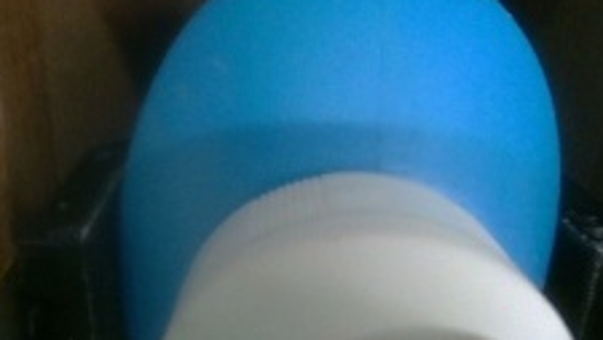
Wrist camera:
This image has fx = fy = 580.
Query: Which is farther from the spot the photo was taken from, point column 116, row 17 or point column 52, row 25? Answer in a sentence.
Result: Point column 116, row 17 is further.
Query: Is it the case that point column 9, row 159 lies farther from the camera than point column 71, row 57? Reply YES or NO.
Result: NO
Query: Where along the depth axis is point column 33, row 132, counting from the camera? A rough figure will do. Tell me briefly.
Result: Around 8 cm.
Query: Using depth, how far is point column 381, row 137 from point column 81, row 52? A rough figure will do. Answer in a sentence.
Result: They're about 6 cm apart.
